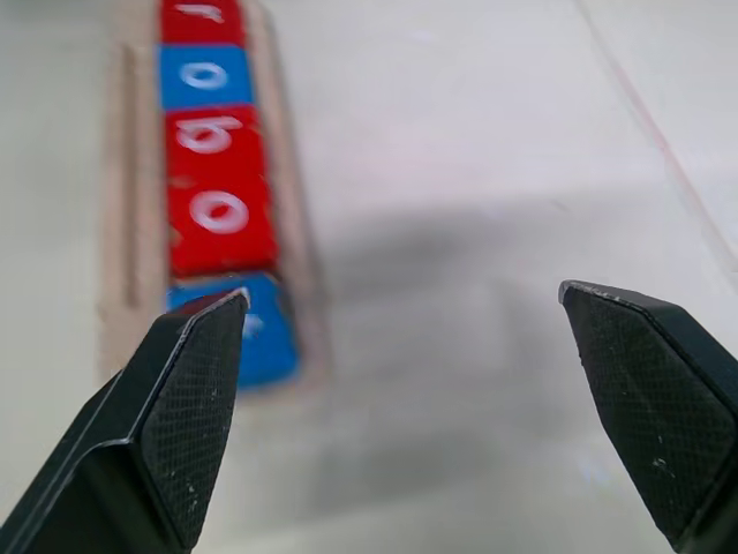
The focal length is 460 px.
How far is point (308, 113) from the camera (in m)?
0.174
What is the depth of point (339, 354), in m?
0.134
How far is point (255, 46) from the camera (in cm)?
17.9
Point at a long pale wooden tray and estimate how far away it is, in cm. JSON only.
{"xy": [134, 204], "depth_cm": 14.2}
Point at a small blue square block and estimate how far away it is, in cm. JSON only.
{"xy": [198, 75], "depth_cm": 16.2}
